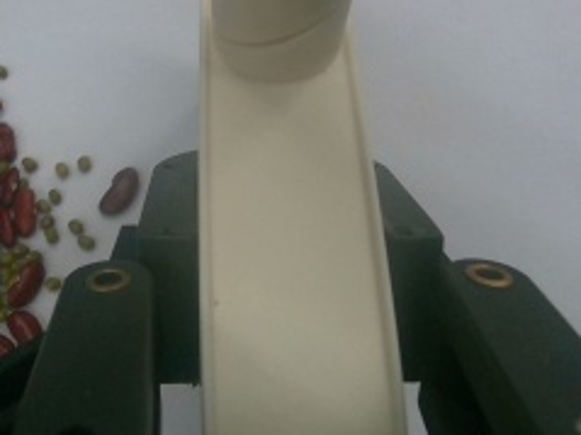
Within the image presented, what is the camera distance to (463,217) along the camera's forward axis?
7.34 inches

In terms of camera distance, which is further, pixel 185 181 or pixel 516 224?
pixel 516 224

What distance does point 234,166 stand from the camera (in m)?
0.08

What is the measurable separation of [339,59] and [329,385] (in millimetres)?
54

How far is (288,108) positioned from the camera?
0.09m

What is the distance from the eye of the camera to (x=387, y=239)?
0.08 meters

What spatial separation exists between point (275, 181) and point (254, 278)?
16 mm

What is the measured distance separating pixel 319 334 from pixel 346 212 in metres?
0.02

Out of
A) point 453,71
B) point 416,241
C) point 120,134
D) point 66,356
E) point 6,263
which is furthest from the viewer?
point 453,71

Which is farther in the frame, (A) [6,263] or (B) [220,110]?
(A) [6,263]

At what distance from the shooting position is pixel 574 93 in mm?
214

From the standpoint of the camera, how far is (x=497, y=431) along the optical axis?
60 millimetres

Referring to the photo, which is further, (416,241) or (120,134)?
(120,134)

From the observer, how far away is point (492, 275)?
7.9 centimetres

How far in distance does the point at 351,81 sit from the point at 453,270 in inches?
1.39

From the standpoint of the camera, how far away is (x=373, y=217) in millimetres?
81

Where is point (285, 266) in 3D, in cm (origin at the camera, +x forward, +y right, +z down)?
(7.6, -0.1, 0.7)

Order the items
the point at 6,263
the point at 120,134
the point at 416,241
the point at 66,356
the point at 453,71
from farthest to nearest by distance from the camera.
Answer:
the point at 453,71
the point at 120,134
the point at 6,263
the point at 416,241
the point at 66,356

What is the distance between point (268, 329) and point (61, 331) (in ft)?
0.09

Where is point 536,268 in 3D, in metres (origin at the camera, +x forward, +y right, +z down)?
(0.182, 0.078, 0.016)

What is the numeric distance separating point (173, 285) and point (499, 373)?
4.5 cm

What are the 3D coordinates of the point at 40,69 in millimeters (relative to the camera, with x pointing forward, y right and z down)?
(193, -97, -57)

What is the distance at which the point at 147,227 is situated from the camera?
0.269 ft
